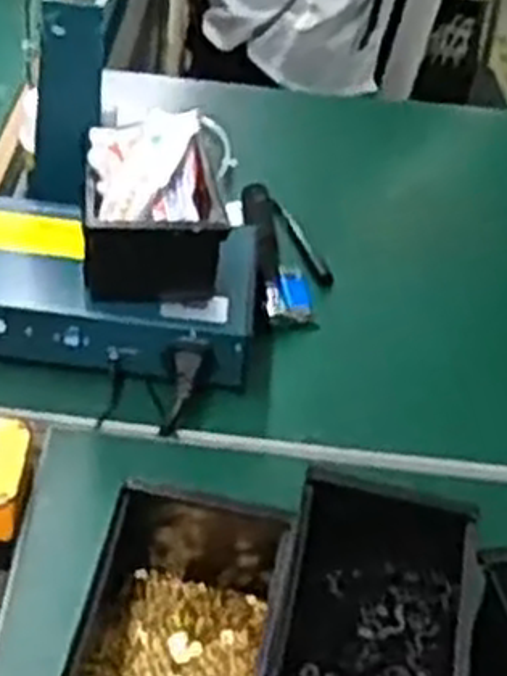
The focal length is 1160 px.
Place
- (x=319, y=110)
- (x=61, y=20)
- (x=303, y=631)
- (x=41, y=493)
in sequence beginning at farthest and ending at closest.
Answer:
(x=319, y=110) > (x=61, y=20) > (x=41, y=493) > (x=303, y=631)

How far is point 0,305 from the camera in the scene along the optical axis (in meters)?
0.838

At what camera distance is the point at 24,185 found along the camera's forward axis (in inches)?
41.09

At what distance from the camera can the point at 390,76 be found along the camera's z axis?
199.9 centimetres

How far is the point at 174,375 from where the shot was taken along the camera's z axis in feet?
2.759

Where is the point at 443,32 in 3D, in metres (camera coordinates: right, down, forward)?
(0.375, -0.602, 2.284)

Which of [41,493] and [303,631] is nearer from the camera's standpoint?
[303,631]

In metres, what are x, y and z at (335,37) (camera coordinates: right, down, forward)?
(0.123, -0.445, 1.706)

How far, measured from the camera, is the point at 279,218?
105.7 cm

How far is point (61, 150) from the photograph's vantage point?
0.982 meters

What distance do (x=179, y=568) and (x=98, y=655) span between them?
7.4 cm

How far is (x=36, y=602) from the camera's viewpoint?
722mm

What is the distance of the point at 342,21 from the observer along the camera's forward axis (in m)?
1.688

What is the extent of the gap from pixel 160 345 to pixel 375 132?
56.7 cm

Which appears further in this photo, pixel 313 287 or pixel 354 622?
pixel 313 287

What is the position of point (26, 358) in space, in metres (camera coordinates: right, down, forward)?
(-0.168, 0.015, 0.853)

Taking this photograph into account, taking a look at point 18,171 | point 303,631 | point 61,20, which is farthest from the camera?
point 18,171

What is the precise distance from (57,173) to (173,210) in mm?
164

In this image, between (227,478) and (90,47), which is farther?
(90,47)

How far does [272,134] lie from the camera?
131.5 cm

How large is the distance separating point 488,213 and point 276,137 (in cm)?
25.1

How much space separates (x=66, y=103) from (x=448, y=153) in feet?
1.670

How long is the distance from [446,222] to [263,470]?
579 mm
